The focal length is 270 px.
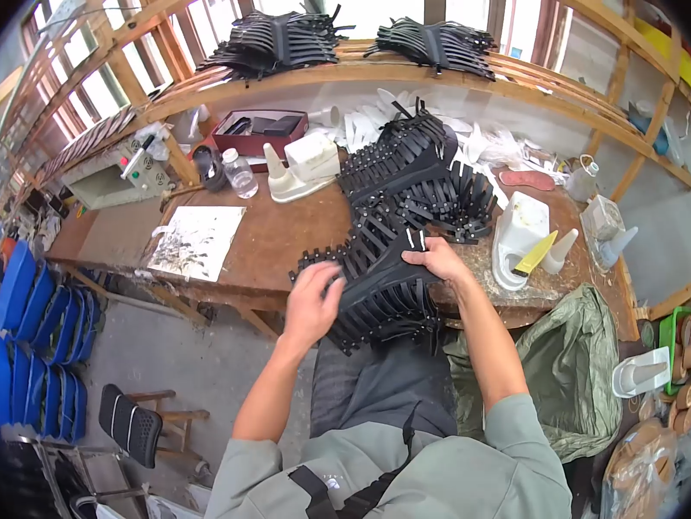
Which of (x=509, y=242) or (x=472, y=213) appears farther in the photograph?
(x=472, y=213)

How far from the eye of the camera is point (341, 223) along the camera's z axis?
0.65 m

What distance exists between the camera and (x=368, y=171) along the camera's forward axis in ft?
2.17

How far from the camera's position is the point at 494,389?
1.131ft

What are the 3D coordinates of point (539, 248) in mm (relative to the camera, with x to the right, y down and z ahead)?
(406, -27, 453)

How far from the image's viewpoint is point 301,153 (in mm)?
632

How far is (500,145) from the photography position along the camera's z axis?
70.3 cm

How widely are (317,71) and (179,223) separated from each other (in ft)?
1.98

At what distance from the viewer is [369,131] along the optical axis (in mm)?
726

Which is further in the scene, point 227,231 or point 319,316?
point 227,231

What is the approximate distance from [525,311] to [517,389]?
26.1 centimetres

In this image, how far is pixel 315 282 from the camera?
38.5cm

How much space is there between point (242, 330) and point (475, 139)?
4.296ft

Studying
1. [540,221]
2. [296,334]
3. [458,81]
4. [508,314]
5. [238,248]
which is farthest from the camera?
[238,248]

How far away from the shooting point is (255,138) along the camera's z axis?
77.9cm

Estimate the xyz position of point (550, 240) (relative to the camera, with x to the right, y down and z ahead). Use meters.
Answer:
(0.426, -0.044, 0.435)

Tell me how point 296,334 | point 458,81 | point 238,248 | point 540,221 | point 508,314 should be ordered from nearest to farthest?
1. point 296,334
2. point 458,81
3. point 540,221
4. point 508,314
5. point 238,248

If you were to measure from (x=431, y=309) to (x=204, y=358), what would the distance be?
4.127ft

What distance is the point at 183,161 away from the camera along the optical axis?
0.71 metres

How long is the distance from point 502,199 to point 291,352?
663 mm

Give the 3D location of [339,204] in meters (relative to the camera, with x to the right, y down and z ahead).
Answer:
(-0.016, -0.141, 0.680)

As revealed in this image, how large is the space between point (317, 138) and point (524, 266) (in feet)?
1.94

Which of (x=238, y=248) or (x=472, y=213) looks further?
(x=238, y=248)
